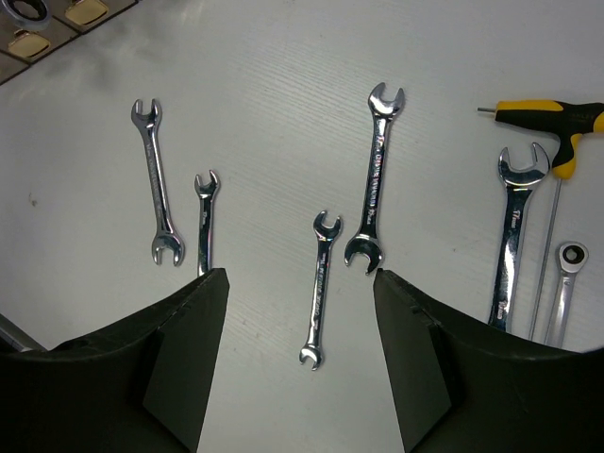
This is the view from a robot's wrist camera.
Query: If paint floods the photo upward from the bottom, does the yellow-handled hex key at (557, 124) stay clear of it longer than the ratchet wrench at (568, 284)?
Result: yes
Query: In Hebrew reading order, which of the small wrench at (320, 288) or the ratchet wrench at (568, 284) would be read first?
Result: the ratchet wrench
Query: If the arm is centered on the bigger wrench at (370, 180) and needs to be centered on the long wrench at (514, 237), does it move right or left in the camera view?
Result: right
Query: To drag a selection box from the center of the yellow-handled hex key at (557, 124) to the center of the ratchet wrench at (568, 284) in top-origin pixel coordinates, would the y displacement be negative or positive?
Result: positive
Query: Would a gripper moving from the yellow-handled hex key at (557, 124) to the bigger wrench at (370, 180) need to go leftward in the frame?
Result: yes
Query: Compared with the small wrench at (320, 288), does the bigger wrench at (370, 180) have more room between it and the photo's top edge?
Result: no
